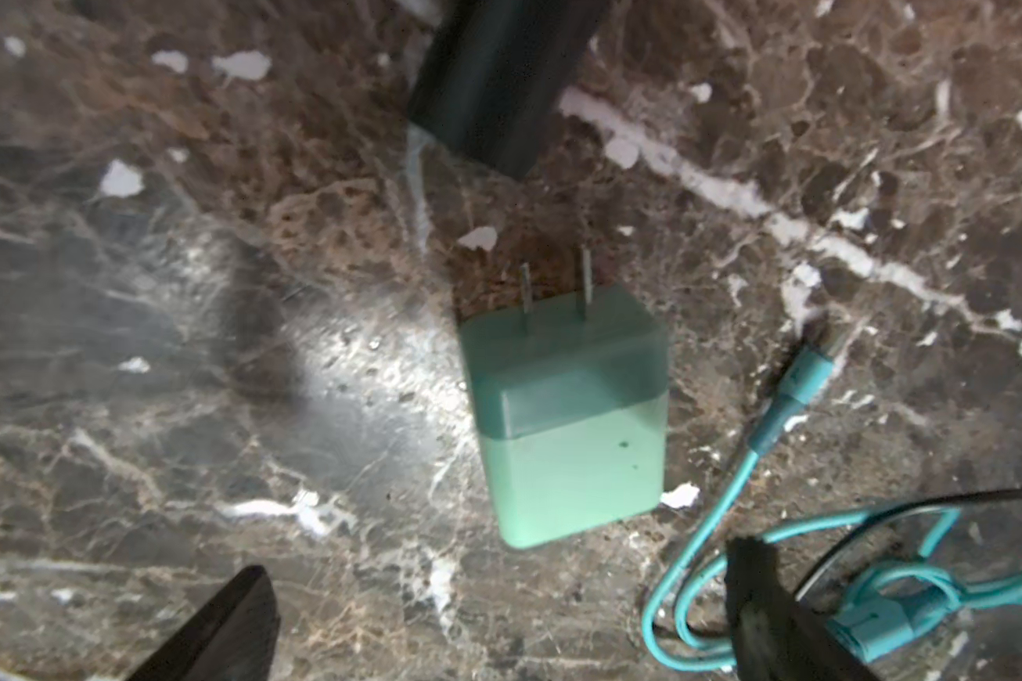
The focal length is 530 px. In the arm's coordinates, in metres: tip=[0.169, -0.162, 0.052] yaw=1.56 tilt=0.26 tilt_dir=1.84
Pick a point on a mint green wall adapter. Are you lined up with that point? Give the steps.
Mint green wall adapter: at (564, 423)
Spot straight below the gripper: (456, 437)
Error right in the picture ≈ 0.018 m
Error up in the picture ≈ 0.020 m
Picture right, in the arm's axes = (cos(yaw), sin(yaw)) = (cos(1.56), sin(1.56)) = (0.011, 1.000)
Picture up, in the arm's axes = (-sin(yaw), cos(yaw)) = (-1.000, 0.011)
Move = error right × picture right + error up × picture up = 0.018 × (0.011, 1.000) + 0.020 × (-1.000, 0.011) = (-0.020, 0.018) m
Goal = tip + move = (0.169, -0.162) + (-0.020, 0.018) = (0.149, -0.144) m
Length of the move = √((-0.020)² + 0.018²) = 0.027 m
Lined up (within 0.02 m)? 0.027 ≥ 0.02, so no
